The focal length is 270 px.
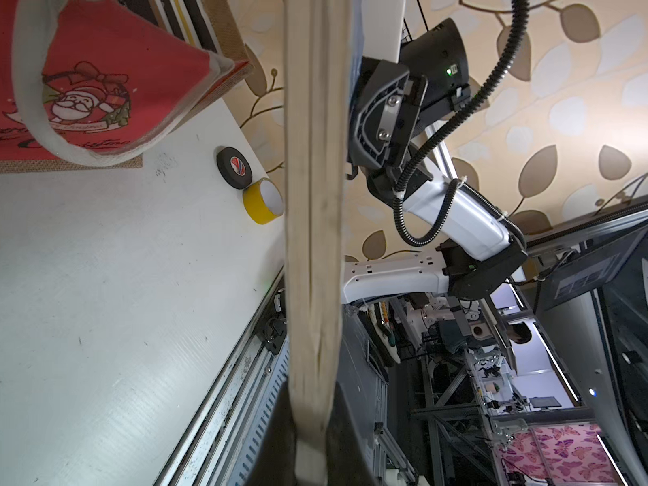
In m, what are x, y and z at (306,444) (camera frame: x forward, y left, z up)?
(0.073, 0.005, -0.051)

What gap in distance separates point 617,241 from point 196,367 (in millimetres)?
787

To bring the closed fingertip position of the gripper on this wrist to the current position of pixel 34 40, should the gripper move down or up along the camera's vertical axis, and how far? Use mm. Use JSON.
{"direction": "up", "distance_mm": 161}

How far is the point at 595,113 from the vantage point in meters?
0.574

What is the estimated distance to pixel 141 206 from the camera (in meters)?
0.383

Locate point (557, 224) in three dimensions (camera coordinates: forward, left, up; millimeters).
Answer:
(686, -567, 44)

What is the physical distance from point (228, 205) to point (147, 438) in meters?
0.373

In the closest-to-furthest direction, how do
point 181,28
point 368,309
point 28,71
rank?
point 28,71 < point 181,28 < point 368,309

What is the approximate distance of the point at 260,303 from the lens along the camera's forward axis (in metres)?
0.534

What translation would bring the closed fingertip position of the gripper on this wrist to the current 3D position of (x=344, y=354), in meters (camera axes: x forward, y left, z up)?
(0.653, -0.060, -0.236)

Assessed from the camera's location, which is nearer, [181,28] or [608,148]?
[181,28]

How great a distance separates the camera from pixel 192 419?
1.152ft

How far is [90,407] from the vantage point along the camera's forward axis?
10.42 inches

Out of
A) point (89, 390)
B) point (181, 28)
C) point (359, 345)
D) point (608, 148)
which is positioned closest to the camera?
point (89, 390)

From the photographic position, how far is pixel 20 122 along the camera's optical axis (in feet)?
0.746

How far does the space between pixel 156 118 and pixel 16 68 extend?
160 millimetres

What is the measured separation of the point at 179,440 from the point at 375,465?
1.843 ft

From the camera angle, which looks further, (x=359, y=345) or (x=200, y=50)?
(x=359, y=345)

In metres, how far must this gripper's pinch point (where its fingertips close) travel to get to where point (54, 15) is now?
0.232

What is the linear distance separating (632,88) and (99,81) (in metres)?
0.861

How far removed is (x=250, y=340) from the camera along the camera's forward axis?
0.480m

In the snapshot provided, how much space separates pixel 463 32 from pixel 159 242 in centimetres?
68.2

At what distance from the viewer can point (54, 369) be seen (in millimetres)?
251

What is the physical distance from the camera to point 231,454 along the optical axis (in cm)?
37.3

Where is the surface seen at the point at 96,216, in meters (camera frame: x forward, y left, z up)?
(0.326, 0.286, 0.031)

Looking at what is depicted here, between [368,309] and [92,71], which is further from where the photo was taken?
[368,309]

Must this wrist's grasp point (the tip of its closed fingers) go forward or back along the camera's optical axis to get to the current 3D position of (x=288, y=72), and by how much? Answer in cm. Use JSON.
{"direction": "back", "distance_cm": 3.9}
